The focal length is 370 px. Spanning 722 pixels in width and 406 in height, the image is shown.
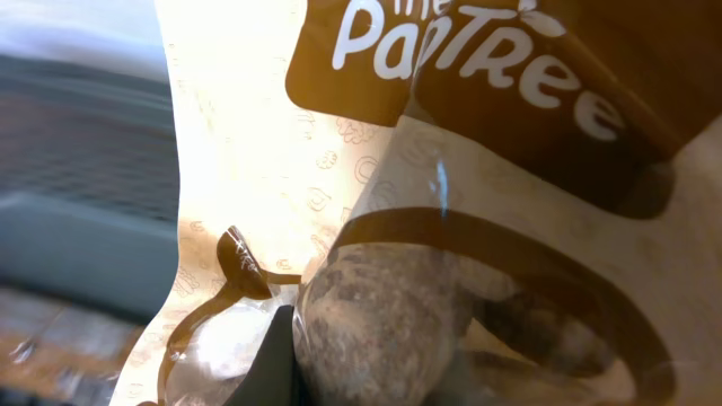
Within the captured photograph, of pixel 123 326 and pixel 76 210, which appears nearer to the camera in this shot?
pixel 123 326

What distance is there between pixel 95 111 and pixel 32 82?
9.1 cm

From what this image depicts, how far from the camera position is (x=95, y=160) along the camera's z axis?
0.426m

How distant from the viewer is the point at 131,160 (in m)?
0.427

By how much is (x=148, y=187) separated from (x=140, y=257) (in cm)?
9.1

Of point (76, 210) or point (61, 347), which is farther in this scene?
point (76, 210)

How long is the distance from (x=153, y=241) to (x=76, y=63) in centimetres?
23.6

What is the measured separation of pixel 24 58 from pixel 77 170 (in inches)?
6.86

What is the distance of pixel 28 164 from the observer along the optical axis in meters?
0.429

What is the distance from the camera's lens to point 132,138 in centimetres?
43.5

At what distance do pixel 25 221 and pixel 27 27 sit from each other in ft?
0.772

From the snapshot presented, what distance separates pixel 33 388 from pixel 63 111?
0.307 meters

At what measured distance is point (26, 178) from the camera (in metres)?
0.436

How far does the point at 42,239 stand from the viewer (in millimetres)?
440

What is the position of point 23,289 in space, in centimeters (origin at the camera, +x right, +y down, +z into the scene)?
(-38.4, 10.1, 41.6)

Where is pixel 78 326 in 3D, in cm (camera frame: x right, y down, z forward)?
(-30.4, 13.7, 39.5)

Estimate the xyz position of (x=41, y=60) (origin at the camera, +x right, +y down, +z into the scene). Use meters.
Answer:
(-0.393, -0.175, 0.451)

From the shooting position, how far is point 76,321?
1.303 feet

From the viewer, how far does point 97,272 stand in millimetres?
434

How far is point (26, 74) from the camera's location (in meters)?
0.451
